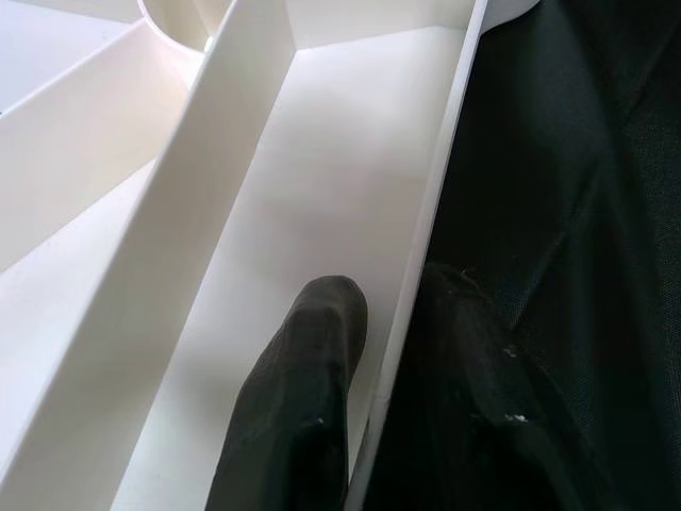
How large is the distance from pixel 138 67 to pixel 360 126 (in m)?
0.071

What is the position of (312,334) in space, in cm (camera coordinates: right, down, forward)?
(-0.5, 1.2, 6.8)

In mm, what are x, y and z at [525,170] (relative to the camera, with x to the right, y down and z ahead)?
(53, -25, 125)

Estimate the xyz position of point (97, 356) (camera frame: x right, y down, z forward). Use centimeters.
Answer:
(-5.5, 2.2, 9.7)

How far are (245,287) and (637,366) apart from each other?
4.02 inches

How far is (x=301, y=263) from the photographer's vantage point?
0.126 meters

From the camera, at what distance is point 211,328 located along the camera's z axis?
121 mm

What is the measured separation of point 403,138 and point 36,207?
0.118 m

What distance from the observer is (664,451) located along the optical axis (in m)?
0.094

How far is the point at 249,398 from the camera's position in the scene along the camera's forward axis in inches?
2.54

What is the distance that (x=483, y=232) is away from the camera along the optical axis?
0.392 feet

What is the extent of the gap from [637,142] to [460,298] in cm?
9.1

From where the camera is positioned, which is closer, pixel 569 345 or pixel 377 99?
pixel 569 345

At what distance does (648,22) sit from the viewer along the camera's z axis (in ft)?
0.452

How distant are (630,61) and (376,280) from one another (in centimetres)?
10.7

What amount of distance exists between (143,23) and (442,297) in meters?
0.122

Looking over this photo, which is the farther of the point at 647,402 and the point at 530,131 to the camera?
the point at 530,131

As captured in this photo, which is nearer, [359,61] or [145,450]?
[145,450]

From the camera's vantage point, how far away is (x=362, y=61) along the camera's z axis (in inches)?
6.03

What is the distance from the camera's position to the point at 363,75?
15.1 centimetres

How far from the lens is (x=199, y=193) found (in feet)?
0.403
